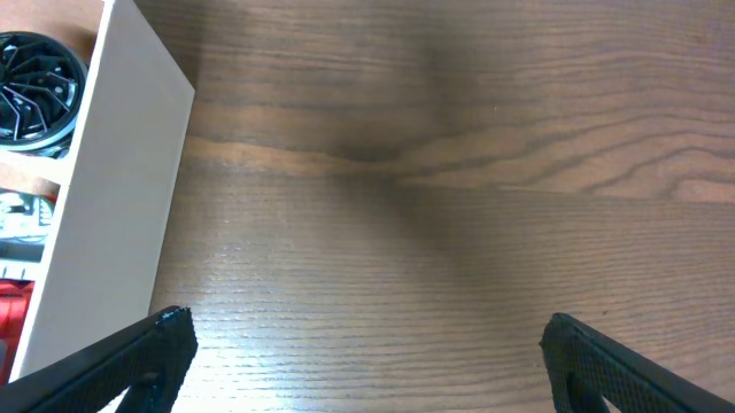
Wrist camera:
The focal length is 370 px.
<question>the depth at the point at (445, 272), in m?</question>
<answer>0.252</answer>
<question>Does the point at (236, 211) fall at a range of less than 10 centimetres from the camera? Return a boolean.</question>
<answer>False</answer>
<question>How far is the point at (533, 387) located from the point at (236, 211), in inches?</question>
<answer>9.1</answer>
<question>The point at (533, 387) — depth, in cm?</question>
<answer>25.2</answer>
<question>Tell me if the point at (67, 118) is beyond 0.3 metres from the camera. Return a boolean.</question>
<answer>False</answer>
